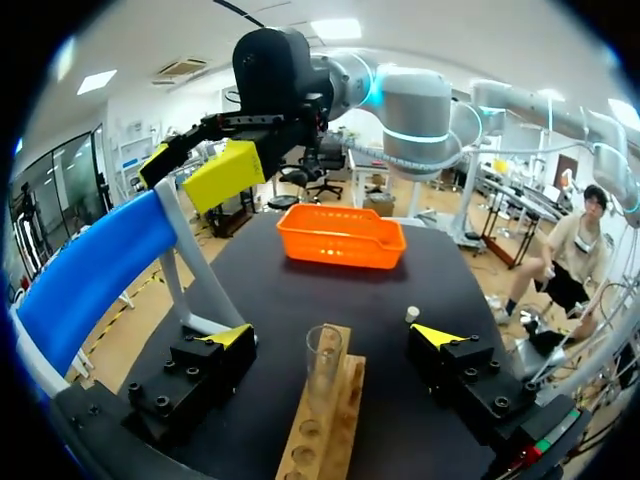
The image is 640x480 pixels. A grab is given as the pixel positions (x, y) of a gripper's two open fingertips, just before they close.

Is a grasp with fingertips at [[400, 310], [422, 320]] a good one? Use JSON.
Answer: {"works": true}

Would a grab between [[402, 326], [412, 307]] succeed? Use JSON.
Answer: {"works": true}

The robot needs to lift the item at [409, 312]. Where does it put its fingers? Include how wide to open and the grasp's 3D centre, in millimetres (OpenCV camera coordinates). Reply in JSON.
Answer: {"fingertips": [[400, 313], [420, 321]], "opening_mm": 42, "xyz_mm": [149, 126, 363]}

